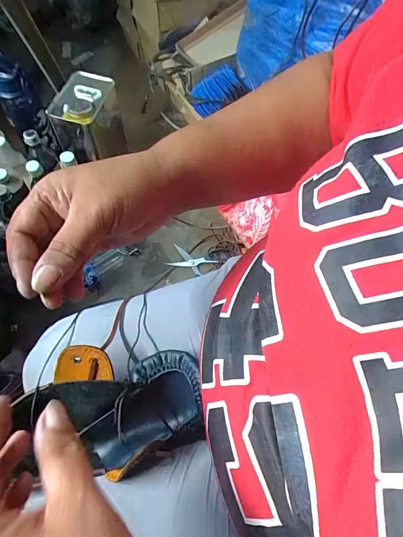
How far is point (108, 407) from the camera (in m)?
0.285
